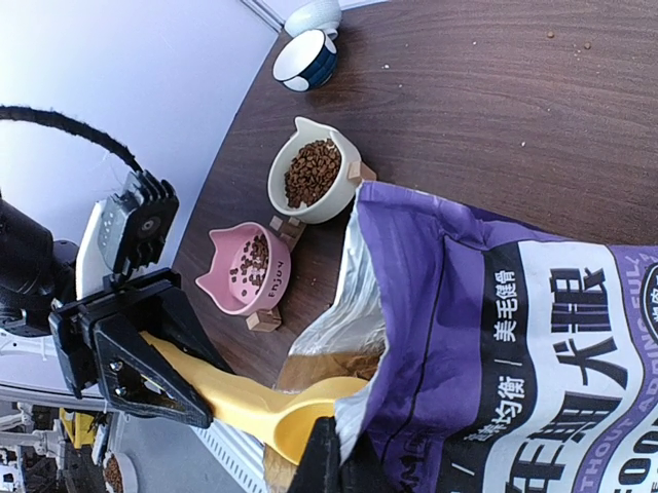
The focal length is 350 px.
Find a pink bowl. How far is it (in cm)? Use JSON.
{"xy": [229, 241], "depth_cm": 49.6}
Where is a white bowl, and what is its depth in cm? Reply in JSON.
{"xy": [321, 14], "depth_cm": 51.5}
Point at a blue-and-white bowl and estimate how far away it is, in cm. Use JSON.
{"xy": [304, 66], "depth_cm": 49.0}
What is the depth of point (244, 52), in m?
0.731
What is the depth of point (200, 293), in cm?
58.5
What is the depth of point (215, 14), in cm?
64.8
